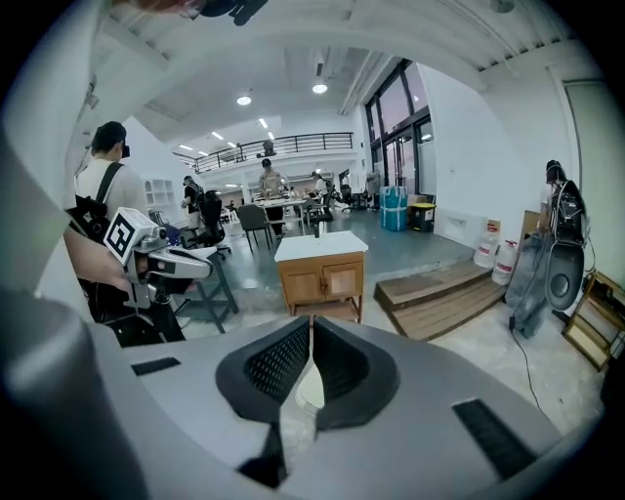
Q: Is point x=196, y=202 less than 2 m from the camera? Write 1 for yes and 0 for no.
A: 0
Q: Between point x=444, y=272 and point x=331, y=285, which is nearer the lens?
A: Point x=331, y=285.
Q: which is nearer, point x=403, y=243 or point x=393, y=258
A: Point x=393, y=258.
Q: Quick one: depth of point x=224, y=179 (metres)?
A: 6.18 m.
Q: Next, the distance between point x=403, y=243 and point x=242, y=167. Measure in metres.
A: 7.01 m.
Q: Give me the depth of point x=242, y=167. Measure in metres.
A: 5.92 m.
